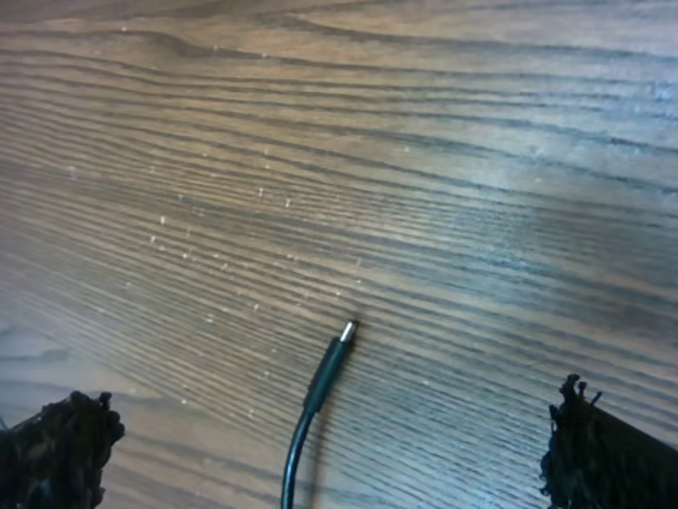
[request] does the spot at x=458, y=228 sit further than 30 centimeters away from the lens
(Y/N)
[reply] N
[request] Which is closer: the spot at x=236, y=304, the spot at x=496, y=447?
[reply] The nearer to the camera, of the spot at x=236, y=304 and the spot at x=496, y=447, is the spot at x=496, y=447.
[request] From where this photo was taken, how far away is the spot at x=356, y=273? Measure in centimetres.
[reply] From the viewpoint of this photo, the spot at x=356, y=273 is 16.1 centimeters away.
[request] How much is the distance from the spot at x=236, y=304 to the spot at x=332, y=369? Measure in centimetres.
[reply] A string stretched from the spot at x=236, y=304 to the spot at x=332, y=369 would measure 5.2 centimeters.
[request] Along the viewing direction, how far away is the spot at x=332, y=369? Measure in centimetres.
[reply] The camera is separated from the spot at x=332, y=369 by 15.7 centimeters.
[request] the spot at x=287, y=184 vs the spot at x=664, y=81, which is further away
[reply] Between the spot at x=287, y=184 and the spot at x=664, y=81, the more distant from the lens is the spot at x=287, y=184.
